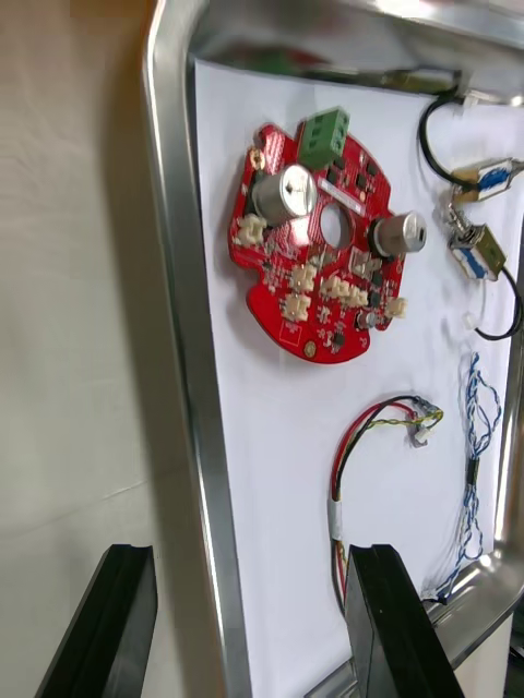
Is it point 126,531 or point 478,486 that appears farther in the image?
point 478,486

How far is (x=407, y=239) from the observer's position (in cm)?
18.5

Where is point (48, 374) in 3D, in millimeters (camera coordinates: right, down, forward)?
(-62, 8, 131)

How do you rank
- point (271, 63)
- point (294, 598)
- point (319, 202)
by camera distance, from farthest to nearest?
1. point (294, 598)
2. point (319, 202)
3. point (271, 63)

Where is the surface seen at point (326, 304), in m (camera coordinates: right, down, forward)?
(0.031, -0.019, 0.183)

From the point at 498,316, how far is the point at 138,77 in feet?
0.805

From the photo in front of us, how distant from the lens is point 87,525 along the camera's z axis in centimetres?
14.8

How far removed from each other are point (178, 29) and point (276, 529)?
0.194 m

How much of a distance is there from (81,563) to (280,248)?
135 mm

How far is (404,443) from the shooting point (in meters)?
0.245

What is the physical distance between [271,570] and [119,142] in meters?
0.192

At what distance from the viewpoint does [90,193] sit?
126 millimetres

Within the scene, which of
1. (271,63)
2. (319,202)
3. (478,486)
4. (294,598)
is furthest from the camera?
(478,486)

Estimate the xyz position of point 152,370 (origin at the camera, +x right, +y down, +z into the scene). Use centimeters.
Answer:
(-3.5, 0.7, 14.9)

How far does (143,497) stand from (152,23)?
14.8 centimetres

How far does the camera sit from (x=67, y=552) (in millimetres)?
146

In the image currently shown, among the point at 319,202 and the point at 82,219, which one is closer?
the point at 82,219

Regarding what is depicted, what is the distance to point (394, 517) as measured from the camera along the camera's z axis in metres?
0.256

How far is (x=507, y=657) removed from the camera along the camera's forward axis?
0.423 m

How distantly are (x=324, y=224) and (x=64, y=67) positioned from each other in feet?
0.343

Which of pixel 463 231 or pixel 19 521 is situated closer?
pixel 19 521

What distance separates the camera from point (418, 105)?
19.2 centimetres

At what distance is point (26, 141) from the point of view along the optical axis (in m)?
0.115
